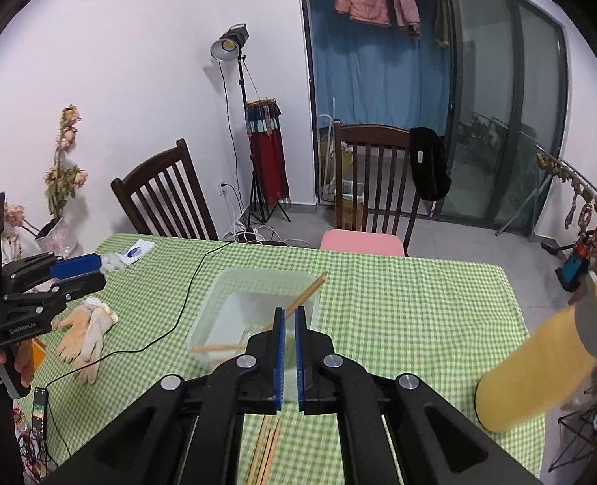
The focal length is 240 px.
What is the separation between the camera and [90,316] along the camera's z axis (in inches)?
17.88

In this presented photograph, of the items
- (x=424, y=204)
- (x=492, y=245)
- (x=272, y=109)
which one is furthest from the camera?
(x=424, y=204)

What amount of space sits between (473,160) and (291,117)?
1.589m

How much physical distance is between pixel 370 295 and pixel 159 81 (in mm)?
1327

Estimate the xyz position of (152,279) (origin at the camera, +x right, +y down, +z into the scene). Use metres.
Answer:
(-0.404, 0.100, 0.583)

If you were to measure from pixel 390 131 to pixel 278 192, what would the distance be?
108.7 cm

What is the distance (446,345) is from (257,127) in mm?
1544

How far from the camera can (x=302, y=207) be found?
2.158 metres

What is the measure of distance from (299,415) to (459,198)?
2304 mm

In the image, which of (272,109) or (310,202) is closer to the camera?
(272,109)

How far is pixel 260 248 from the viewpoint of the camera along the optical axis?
2.156 ft

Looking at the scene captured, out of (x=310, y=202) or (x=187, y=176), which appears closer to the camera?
(x=187, y=176)

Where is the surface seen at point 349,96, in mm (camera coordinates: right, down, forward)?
(635, -1781, 2522)

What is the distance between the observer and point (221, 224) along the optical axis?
1688 millimetres

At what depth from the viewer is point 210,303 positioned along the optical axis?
31.3 centimetres

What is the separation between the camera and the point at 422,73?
80.54 inches

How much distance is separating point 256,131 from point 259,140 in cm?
6.5

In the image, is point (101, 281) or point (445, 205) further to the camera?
point (445, 205)

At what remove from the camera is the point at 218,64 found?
1269mm

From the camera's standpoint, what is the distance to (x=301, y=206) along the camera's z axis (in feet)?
7.055

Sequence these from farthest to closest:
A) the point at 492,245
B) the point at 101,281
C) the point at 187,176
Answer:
the point at 492,245 → the point at 187,176 → the point at 101,281

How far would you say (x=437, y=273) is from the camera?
534 millimetres

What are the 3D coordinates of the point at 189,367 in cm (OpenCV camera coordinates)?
(-21.2, 24.1, 39.2)
